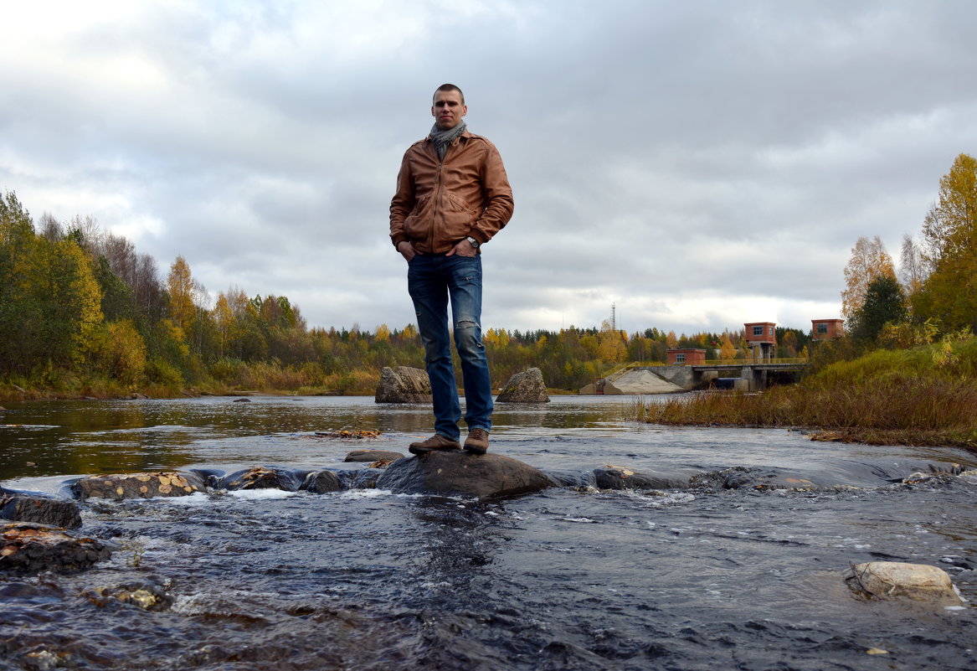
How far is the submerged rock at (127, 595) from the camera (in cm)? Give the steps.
Opposite edges: (81, 593), (173, 600)
Real size: about 35.2 cm
Size in the image = sqrt((173 - 81)^2 + (600 - 593)^2) = 92 px
Focal length: about 630 px
Distance from the camera = focal length * real size / size in the image = 630 * 35.2 / 92 = 241.0 cm
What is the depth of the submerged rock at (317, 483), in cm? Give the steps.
Opposite edges: (298, 488), (340, 482)
Real size: about 36.6 cm
Size in the image = sqrt((340 - 298)^2 + (488 - 482)^2) = 42 px
Distance from the camera = focal length * real size / size in the image = 630 * 36.6 / 42 = 549.0 cm
